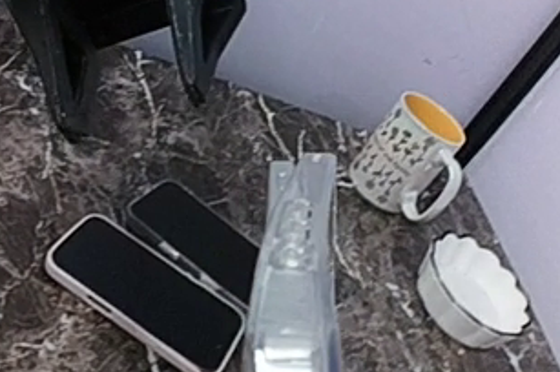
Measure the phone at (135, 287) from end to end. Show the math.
Actual size ≈ 15.2 cm
Opposite edges: (63, 237), (230, 354)
Size in the image = √((230 - 63)² + (354 - 237)²) = 204 px
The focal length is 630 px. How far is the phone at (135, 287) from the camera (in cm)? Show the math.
Depth = focal length · actual size / size in the image = 630 · 15.2 / 204 = 46.9 cm
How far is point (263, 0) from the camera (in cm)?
74.7
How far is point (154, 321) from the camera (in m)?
0.430
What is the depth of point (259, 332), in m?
0.069
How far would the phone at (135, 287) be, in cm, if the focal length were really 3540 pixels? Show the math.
Depth = focal length · actual size / size in the image = 3540 · 15.2 / 204 = 263.8 cm
